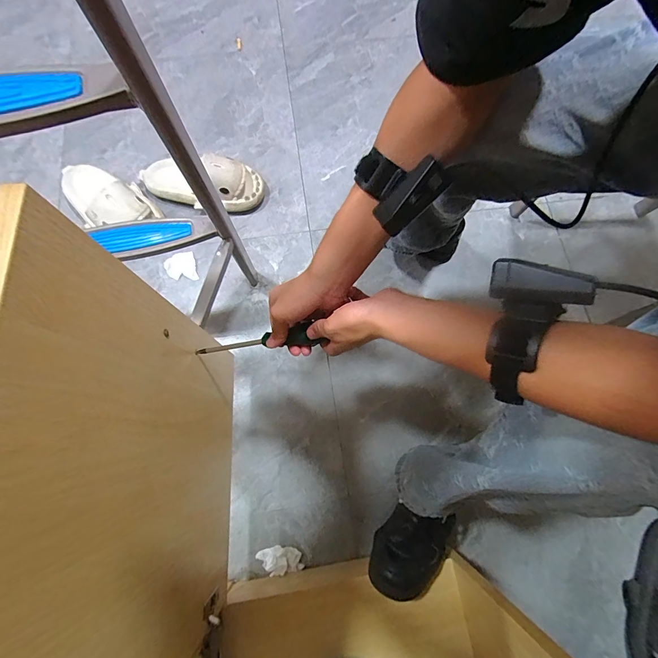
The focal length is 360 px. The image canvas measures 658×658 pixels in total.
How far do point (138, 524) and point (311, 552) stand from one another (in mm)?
439

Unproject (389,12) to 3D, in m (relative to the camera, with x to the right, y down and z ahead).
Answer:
(0.170, -0.891, 1.014)

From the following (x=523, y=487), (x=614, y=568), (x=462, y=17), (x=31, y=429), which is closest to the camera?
(x=31, y=429)

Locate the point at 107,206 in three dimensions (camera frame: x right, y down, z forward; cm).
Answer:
(-47.4, -26.3, 76.9)

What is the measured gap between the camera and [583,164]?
1.247ft

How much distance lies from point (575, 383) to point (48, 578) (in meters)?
0.36

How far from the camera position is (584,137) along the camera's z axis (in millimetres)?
364

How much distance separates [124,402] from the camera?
0.31 meters

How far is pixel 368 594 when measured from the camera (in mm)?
576

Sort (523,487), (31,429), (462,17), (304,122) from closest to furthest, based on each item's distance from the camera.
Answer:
(31,429) < (462,17) < (523,487) < (304,122)

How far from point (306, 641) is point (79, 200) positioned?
3.148 ft

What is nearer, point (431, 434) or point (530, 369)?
point (530, 369)

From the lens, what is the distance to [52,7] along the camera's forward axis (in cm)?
96.8

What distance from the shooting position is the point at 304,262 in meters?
0.83

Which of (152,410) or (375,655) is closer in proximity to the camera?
(152,410)

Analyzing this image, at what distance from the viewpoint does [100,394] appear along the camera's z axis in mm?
283

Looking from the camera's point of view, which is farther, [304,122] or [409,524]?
[304,122]

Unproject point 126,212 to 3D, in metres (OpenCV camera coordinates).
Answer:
(-0.440, -0.254, 0.784)

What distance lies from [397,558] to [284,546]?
0.764 ft

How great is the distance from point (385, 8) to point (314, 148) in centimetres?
50.9

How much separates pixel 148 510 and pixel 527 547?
681mm

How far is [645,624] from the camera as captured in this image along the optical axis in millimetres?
615

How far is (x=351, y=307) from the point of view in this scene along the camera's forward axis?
373 mm
